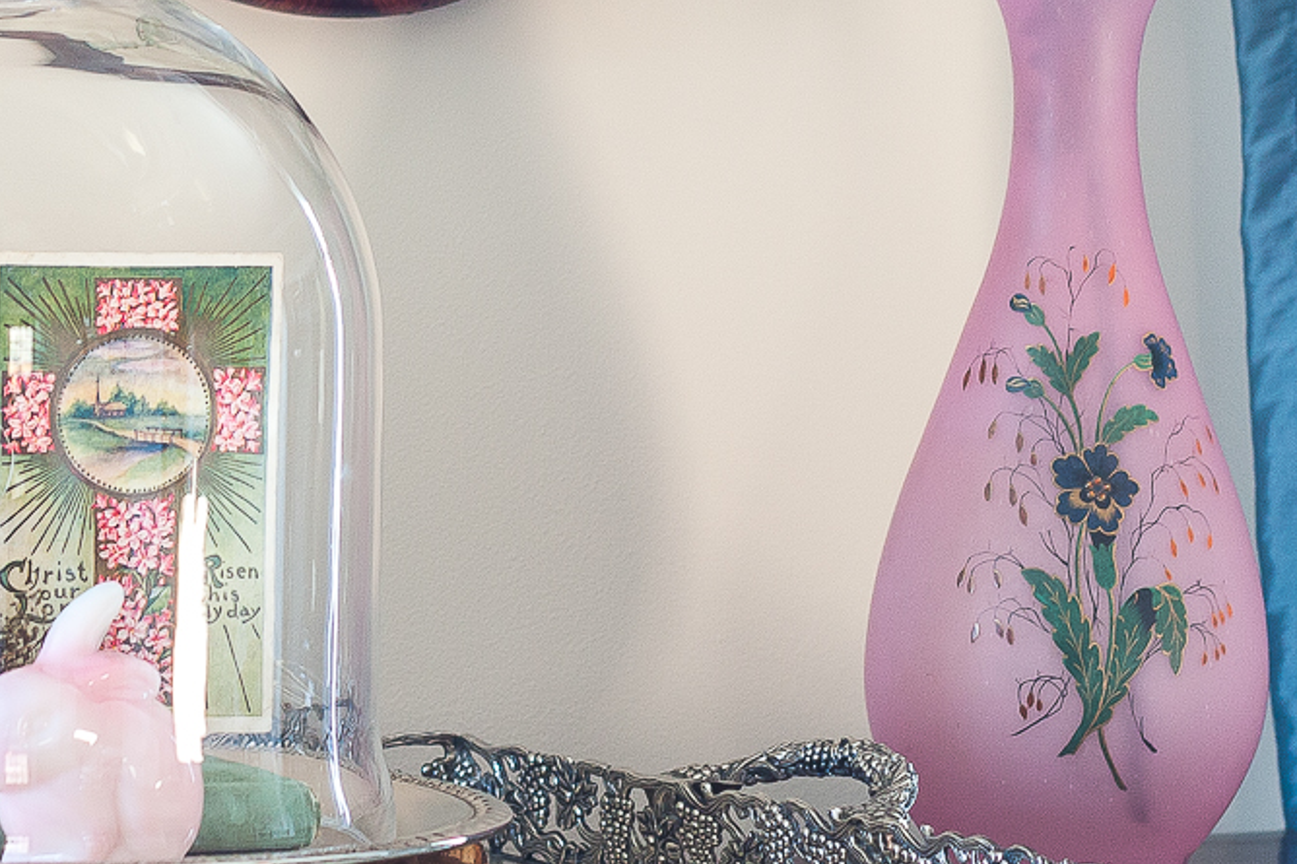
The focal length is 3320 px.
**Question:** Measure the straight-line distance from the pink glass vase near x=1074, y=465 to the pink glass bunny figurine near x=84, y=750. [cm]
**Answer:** 38.6 cm

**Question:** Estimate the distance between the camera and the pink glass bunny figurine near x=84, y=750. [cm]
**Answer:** 90.3 cm

